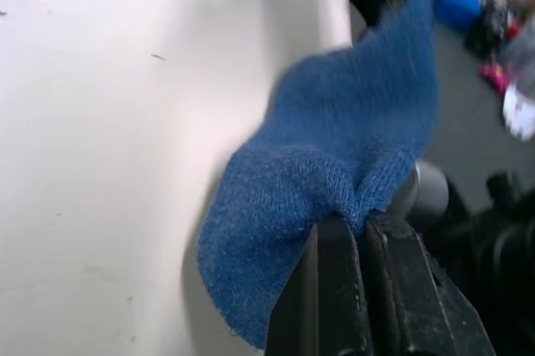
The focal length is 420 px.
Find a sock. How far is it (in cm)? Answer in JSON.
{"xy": [341, 138], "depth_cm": 14.3}
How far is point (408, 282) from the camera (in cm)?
6.7
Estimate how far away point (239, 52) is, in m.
0.211
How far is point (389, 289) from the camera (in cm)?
6.6
